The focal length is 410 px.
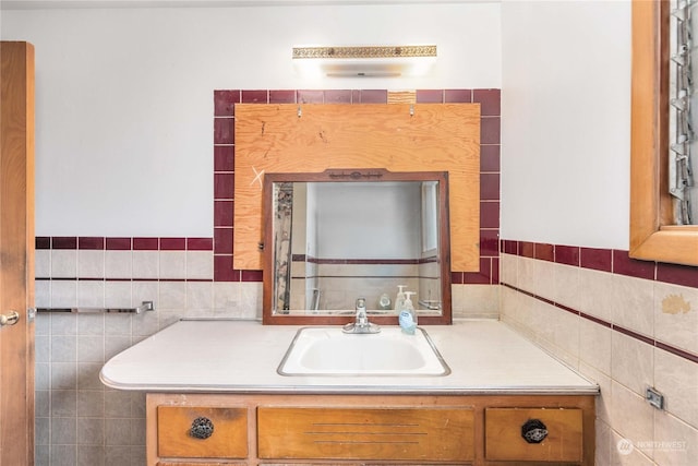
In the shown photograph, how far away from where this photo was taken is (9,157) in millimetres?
1526

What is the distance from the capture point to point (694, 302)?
777 mm

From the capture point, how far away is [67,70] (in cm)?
182

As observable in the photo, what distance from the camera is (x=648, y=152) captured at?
90 cm

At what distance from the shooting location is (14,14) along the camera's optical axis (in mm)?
1833

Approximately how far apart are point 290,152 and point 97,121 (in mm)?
869

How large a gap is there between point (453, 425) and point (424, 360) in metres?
0.25

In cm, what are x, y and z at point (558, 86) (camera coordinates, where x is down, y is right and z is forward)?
(-47, 67, 132)

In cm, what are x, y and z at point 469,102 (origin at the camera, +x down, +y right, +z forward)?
(-57, 53, 180)

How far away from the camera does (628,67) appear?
983mm

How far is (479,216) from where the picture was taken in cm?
180

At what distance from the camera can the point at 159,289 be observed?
5.99ft

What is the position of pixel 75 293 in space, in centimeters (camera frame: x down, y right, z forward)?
(27, -122, 183)

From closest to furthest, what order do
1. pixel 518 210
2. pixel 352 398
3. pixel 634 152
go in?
pixel 634 152 → pixel 352 398 → pixel 518 210

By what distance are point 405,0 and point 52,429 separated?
2436 millimetres

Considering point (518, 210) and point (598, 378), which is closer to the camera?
point (598, 378)

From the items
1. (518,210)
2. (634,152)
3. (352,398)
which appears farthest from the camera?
(518,210)

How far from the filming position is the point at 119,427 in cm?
181

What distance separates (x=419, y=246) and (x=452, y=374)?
0.69 metres

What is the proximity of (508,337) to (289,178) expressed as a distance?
3.59 ft

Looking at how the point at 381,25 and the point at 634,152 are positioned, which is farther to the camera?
the point at 381,25

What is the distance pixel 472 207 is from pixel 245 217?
996mm

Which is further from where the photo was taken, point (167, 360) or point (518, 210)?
point (518, 210)
